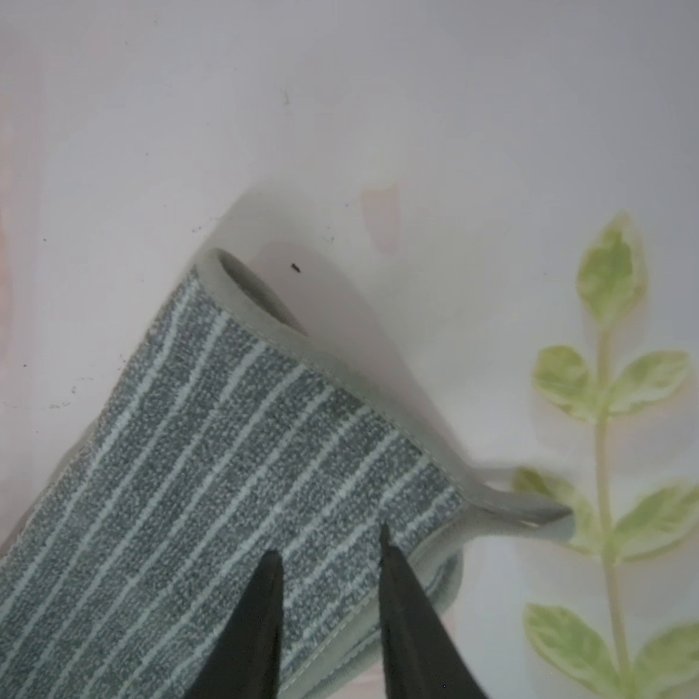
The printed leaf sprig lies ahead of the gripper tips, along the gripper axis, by 24 mm.
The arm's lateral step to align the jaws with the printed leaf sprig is 99 mm to the right.
